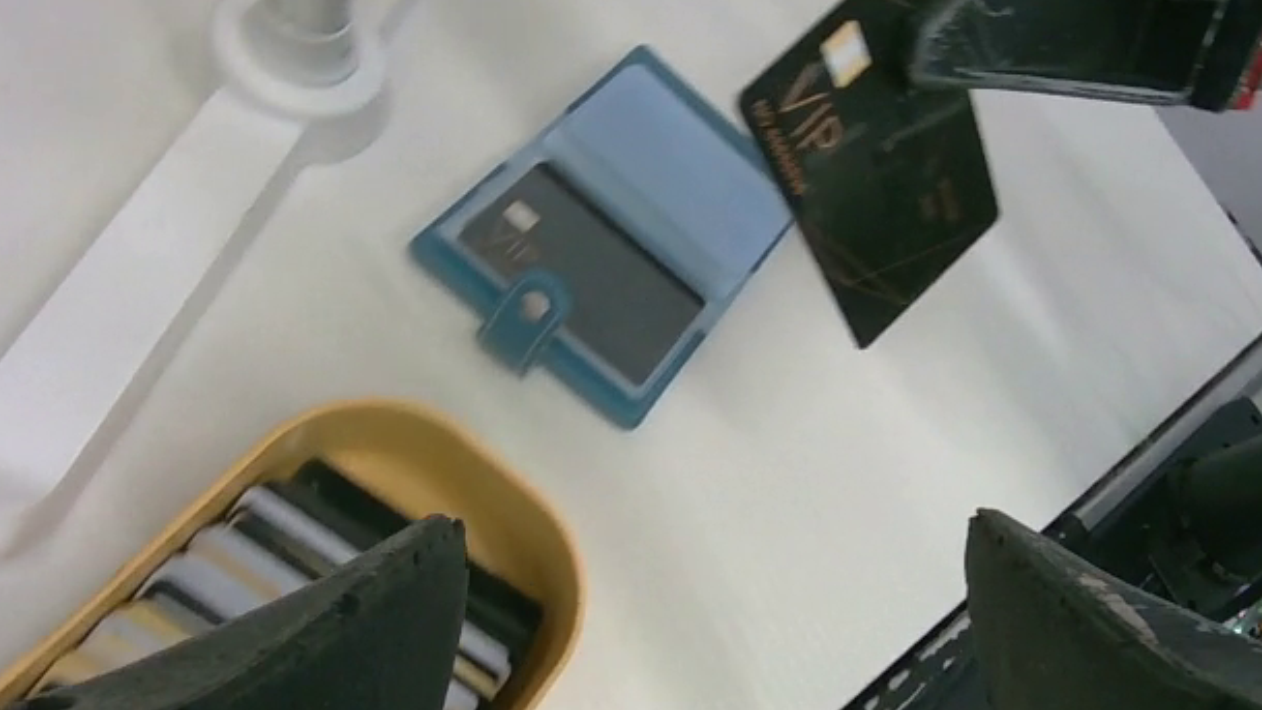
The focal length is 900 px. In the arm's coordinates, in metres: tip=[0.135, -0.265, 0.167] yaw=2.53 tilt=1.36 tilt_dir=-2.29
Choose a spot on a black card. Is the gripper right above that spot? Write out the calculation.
Black card: at (867, 139)
Spot straight below the gripper: (516, 669)
Gap right in the picture ≈ 0.032 m
Gap up in the picture ≈ 0.092 m
Picture right, in the arm's axes = (cos(yaw), sin(yaw)) = (cos(2.53), sin(2.53)) = (-0.819, 0.574)
Picture up, in the arm's axes = (-sin(yaw), cos(yaw)) = (-0.574, -0.819)
Move = gap right × picture right + gap up × picture up = 0.032 × (-0.819, 0.574) + 0.092 × (-0.574, -0.819) = (-0.079, -0.057) m
New position = tip + move = (0.135, -0.265) + (-0.079, -0.057) = (0.056, -0.322) m
Length of the move = √((-0.079)² + (-0.057)²) = 0.097 m
Lined up (within 0.02 m)? 0.097 ≥ 0.02, so no
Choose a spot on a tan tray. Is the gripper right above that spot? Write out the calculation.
Tan tray: at (398, 450)
Spot straight below the gripper: (516, 669)
Gap right in the picture ≈ -0.041 m
Gap up in the picture ≈ 0.062 m
Picture right, in the arm's axes = (cos(yaw), sin(yaw)) = (cos(2.53), sin(2.53)) = (-0.819, 0.574)
Picture up, in the arm's axes = (-sin(yaw), cos(yaw)) = (-0.574, -0.819)
Move = gap right × picture right + gap up × picture up = -0.041 × (-0.819, 0.574) + 0.062 × (-0.574, -0.819) = (-0.002, -0.074) m
New position = tip + move = (0.135, -0.265) + (-0.002, -0.074) = (0.133, -0.339) m
Length of the move = √((-0.002)² + (-0.074)²) = 0.074 m
Lined up (within 0.02 m)? 0.074 ≥ 0.02, so no
